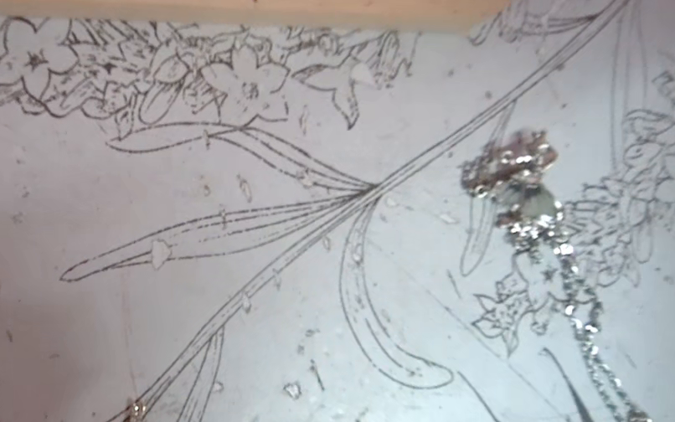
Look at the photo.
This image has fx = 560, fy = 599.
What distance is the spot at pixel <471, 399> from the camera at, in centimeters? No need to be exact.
About 16 centimeters from the camera.

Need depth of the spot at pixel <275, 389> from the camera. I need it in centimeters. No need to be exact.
Roughly 14 centimeters.

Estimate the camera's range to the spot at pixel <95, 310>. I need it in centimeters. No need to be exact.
Roughly 13 centimeters.

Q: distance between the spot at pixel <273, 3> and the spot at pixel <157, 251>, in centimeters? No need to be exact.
Somewhere around 6 centimeters.

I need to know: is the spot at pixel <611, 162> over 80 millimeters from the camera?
Yes

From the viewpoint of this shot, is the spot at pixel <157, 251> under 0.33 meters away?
Yes

